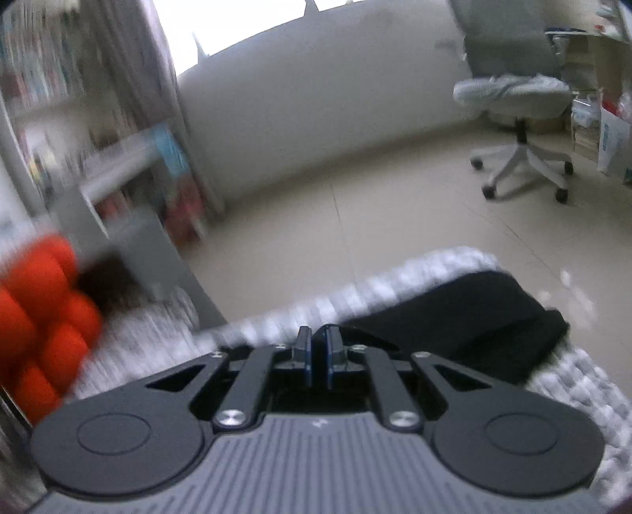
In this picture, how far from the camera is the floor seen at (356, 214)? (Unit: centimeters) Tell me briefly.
Estimated at 135.2 cm.
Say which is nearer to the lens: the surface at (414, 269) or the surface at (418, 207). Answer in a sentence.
The surface at (414, 269) is closer.
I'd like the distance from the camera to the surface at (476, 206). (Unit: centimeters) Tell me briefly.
About 106.5 cm.
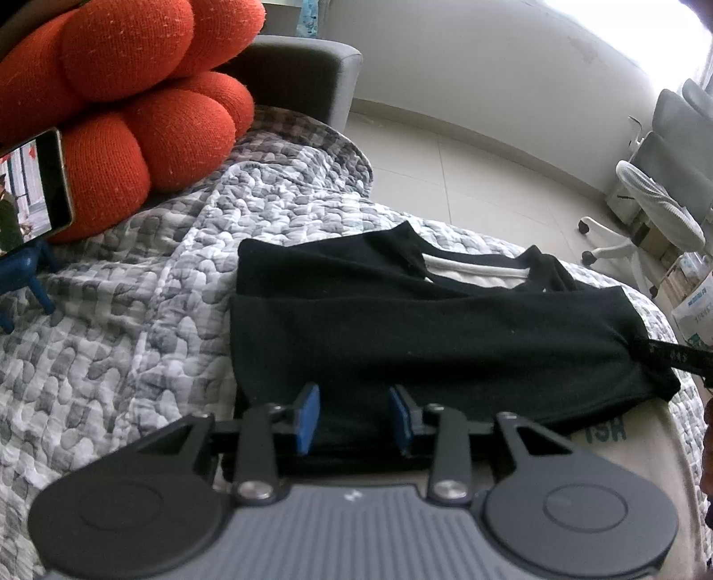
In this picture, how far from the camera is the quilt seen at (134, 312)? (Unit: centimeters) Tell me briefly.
Estimated at 19.1 cm.
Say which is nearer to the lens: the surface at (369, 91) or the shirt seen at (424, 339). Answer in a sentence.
The shirt seen at (424, 339) is closer.
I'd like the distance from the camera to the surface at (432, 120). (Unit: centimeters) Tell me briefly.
About 169.0 cm.
